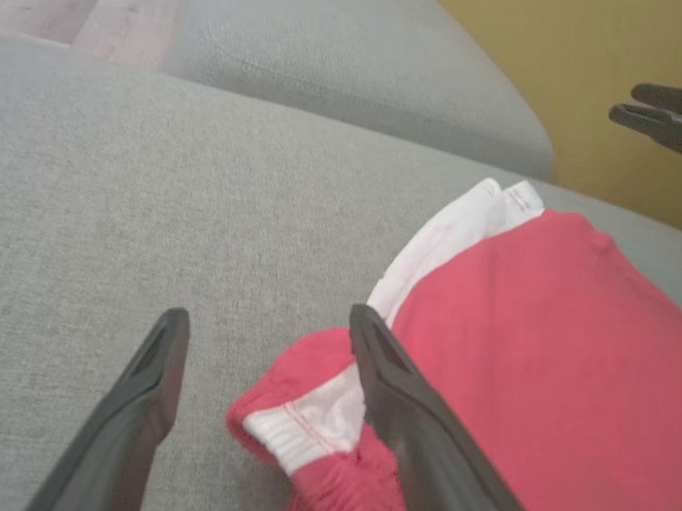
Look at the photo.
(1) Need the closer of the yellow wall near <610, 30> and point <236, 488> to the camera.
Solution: Point <236, 488>, I think.
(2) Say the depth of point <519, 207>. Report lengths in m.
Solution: 0.321 m.
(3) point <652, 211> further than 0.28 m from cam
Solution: Yes.
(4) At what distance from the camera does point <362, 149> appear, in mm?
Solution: 333 mm.
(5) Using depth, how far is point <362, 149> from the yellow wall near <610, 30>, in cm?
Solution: 58.1 cm
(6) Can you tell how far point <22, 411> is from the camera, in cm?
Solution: I'd estimate 11.6 cm.
